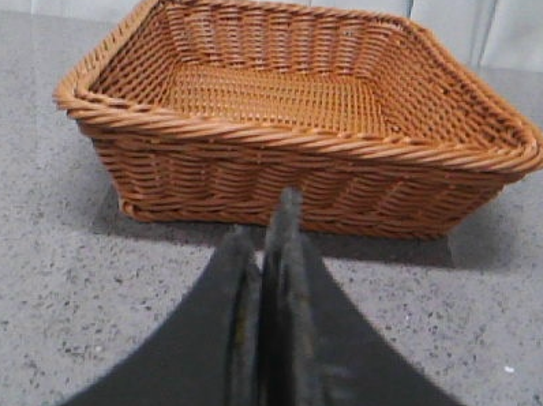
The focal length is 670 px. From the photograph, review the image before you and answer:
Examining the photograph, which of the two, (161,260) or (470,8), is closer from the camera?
(161,260)

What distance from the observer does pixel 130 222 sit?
0.345 m

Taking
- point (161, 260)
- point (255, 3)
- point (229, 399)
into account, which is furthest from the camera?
point (255, 3)

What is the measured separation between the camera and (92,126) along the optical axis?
295 millimetres

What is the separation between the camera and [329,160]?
0.303m

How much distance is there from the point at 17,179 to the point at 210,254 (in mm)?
128

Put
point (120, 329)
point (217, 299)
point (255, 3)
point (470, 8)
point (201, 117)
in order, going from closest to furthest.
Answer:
point (217, 299) → point (120, 329) → point (201, 117) → point (255, 3) → point (470, 8)

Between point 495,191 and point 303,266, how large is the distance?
25.1 cm

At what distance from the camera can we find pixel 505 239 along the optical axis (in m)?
0.381

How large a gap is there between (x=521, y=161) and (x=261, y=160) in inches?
4.68

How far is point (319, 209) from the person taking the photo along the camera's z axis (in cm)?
33.9

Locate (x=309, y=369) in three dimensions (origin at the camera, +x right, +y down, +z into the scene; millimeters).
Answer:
(4, 17, 73)

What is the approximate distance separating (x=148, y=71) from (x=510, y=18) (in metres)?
0.485

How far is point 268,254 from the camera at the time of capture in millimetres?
117

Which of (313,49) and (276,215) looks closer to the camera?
(276,215)

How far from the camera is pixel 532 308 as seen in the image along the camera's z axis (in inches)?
12.56

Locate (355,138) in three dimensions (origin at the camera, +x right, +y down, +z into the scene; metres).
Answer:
(0.038, -0.029, 0.300)

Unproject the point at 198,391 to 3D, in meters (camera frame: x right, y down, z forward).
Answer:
(-0.007, 0.018, 0.067)

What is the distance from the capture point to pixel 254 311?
101mm

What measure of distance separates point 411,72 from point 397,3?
0.878 ft

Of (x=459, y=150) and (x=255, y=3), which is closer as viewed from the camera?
(x=459, y=150)

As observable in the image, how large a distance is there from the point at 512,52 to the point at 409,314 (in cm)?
58.2

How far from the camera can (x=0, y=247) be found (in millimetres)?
313
